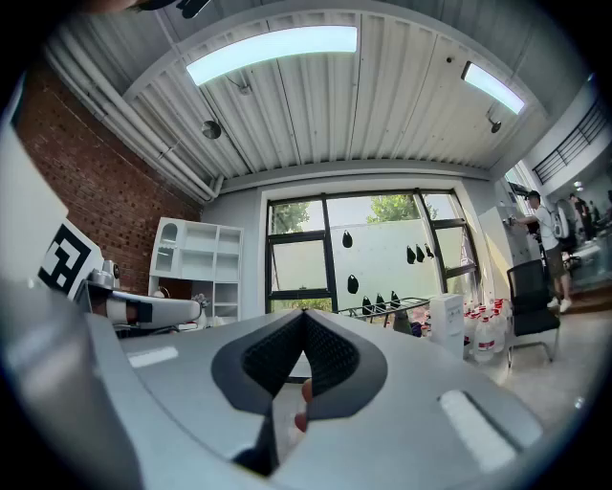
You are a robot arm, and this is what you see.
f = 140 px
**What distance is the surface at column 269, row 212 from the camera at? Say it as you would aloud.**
Two hundred twenty-six centimetres

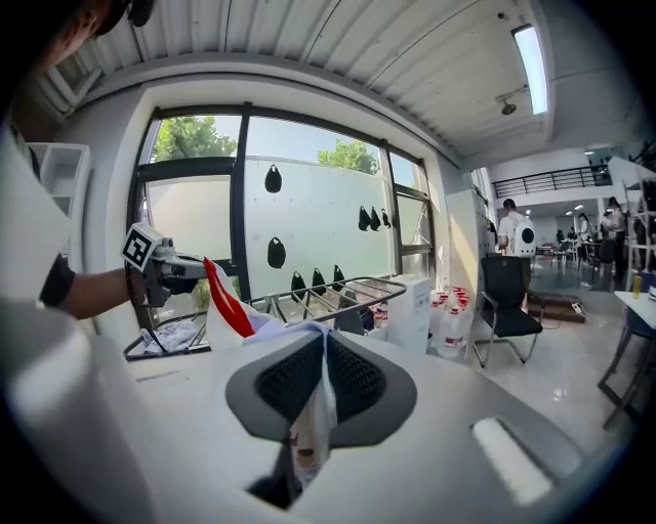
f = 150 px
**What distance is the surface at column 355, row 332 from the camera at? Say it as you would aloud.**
One hundred twenty-two centimetres

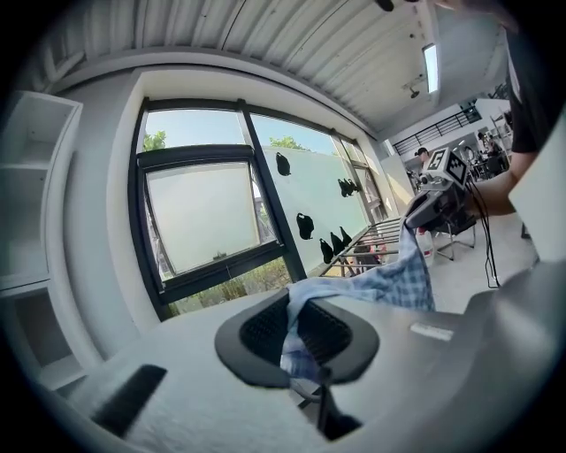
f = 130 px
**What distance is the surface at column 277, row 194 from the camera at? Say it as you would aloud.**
One hundred one centimetres

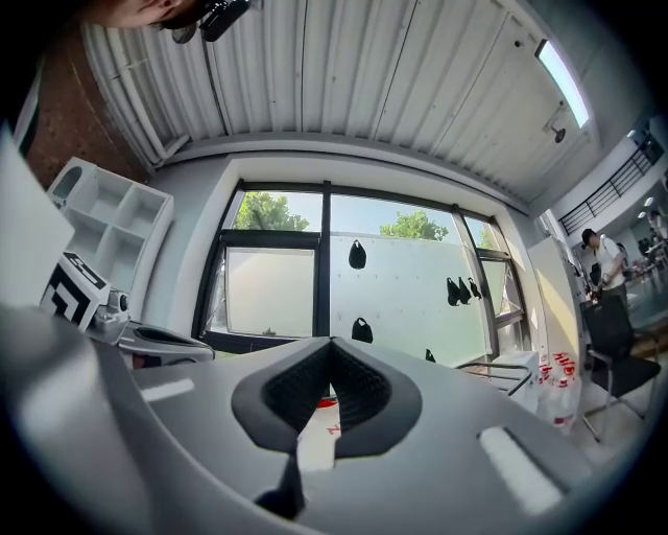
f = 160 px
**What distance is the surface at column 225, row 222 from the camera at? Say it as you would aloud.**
One hundred nineteen centimetres

